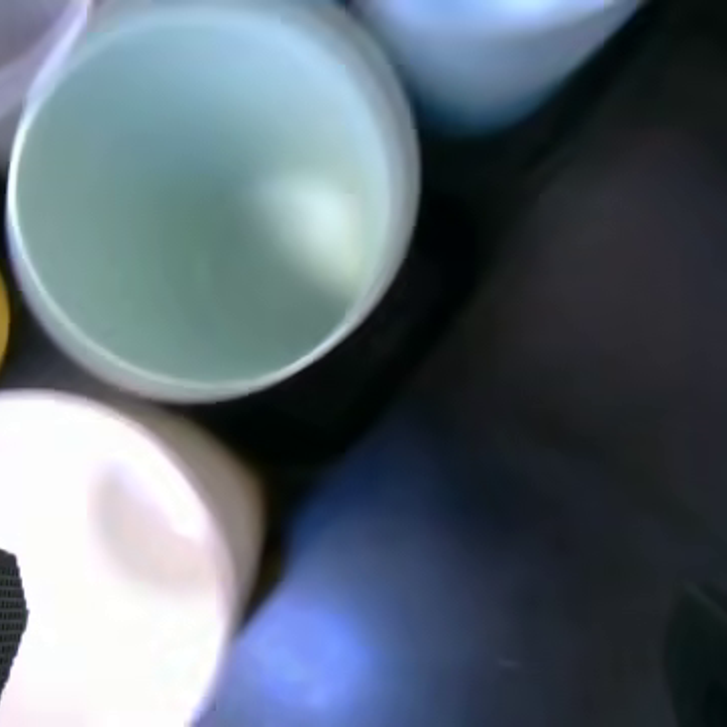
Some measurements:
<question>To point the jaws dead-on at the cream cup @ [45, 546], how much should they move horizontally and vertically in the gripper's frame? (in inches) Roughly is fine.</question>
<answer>It's 3 inches left and 2 inches down in the gripper's frame.</answer>
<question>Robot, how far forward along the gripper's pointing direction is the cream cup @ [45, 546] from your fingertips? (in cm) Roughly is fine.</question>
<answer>Roughly 6 centimetres.</answer>
